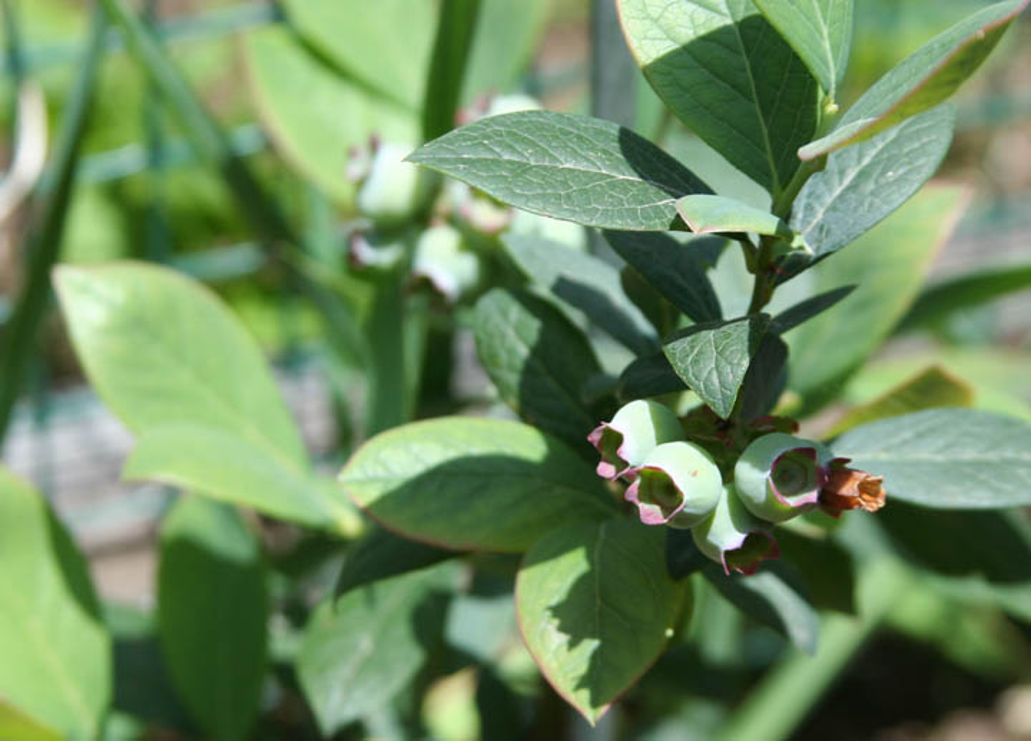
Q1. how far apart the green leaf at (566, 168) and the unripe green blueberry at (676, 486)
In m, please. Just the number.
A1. 0.039

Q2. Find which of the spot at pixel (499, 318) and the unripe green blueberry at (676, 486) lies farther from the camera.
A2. spot at pixel (499, 318)

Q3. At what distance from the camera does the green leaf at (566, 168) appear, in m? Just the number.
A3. 0.201

